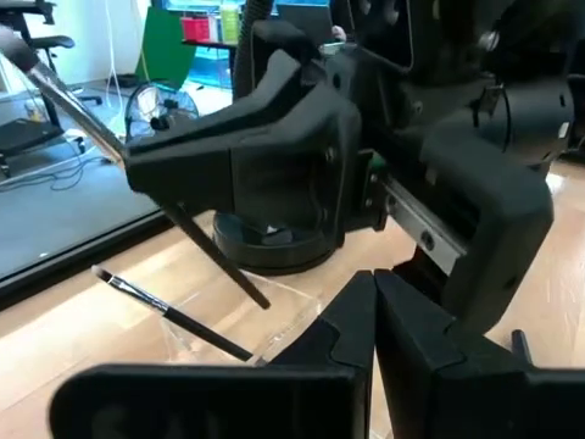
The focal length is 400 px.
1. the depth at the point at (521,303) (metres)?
0.316 m.
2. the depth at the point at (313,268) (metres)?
0.364 m.
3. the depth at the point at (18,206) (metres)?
2.322 m.
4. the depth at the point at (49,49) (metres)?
3.589 m.
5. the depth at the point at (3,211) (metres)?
2.280 m.
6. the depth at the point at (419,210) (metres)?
0.134 m.
